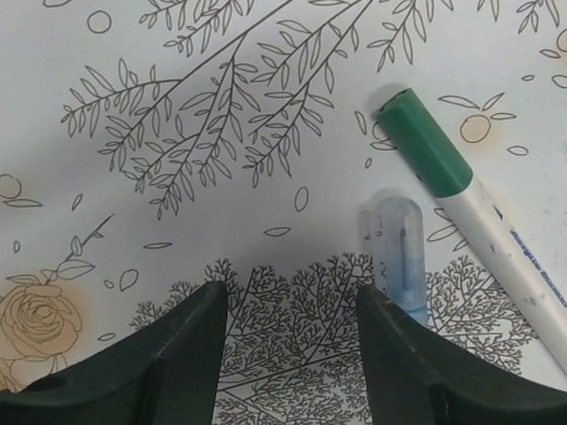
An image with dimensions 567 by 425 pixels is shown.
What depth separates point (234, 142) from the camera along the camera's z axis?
141mm

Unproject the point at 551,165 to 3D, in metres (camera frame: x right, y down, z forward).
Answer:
(0.078, -0.014, 0.141)

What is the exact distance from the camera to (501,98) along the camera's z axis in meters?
0.136

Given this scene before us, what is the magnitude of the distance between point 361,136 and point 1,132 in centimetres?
10.3

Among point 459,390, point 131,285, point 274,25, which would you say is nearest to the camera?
point 459,390

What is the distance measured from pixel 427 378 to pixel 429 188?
0.241ft

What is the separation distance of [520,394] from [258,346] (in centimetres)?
10.1

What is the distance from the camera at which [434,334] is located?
10.1 centimetres

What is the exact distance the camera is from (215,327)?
13.3 cm

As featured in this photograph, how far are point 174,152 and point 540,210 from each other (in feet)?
0.360

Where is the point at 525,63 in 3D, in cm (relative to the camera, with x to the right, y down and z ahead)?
(6.7, -4.1, 13.4)

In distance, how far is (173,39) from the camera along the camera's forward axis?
0.134 m

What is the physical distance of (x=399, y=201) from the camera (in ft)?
0.474

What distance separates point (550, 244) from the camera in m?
0.147

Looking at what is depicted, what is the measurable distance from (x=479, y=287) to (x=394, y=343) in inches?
2.66

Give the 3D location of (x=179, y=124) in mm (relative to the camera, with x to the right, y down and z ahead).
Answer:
(-29, -25, 140)

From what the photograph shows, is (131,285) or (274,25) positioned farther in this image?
(131,285)

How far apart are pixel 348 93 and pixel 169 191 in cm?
5.9

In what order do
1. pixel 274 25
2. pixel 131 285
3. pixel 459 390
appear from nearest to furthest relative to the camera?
pixel 459 390 → pixel 274 25 → pixel 131 285

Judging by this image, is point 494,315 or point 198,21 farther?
point 494,315

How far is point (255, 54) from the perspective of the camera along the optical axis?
0.135 metres

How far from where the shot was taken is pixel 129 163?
14.3 centimetres

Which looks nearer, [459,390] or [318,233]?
[459,390]
